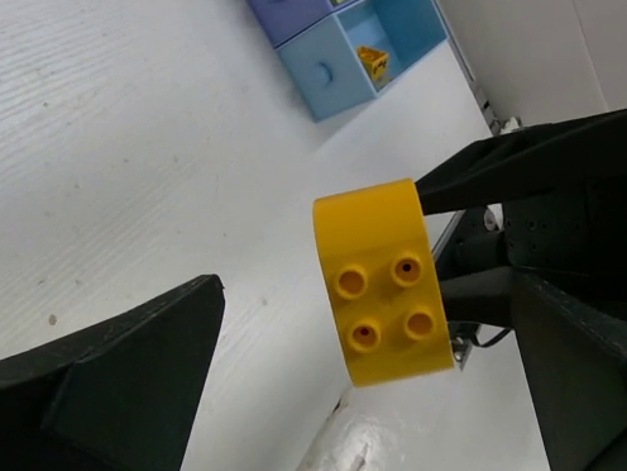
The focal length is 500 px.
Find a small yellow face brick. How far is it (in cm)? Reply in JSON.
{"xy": [377, 265], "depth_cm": 14.1}
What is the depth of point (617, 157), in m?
0.152
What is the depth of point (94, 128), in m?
0.309
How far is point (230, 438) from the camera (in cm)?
34.7
